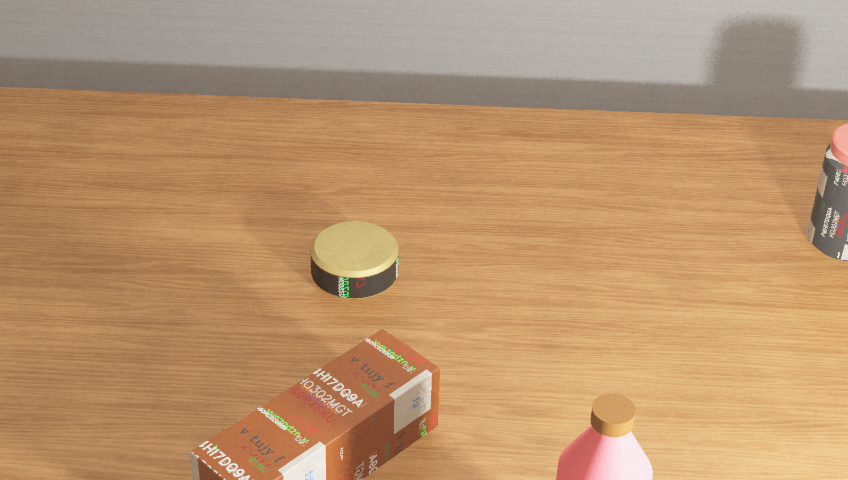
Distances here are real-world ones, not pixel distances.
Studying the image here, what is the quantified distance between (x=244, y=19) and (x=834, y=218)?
2.403 feet

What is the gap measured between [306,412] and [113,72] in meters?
0.765

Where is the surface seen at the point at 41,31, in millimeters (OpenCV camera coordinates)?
(-461, -251, 1790)

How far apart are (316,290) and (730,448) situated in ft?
1.370

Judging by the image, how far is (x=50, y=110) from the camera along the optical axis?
5.449 ft

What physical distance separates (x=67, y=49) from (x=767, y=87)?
85.0 cm

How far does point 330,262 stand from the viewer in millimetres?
1408

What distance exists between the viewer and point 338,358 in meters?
1.253

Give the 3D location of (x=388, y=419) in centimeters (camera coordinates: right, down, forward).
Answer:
(-2.9, 14.8, 122.5)

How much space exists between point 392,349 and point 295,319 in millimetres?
163

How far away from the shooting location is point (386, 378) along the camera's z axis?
1235mm

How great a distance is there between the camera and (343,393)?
1220mm

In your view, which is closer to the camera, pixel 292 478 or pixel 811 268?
pixel 292 478

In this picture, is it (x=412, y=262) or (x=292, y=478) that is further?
(x=412, y=262)

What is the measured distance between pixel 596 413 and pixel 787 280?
1.640 ft

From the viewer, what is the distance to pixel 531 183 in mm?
1573

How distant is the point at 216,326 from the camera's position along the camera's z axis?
138.5cm

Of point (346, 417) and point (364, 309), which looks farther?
point (364, 309)

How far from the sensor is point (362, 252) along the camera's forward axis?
55.92 inches

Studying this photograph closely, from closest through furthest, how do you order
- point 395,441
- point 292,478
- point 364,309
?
point 292,478 → point 395,441 → point 364,309

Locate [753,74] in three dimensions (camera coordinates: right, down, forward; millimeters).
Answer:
(397, -199, 1791)

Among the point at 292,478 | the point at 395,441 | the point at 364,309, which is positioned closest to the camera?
the point at 292,478

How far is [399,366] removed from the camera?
1247 mm
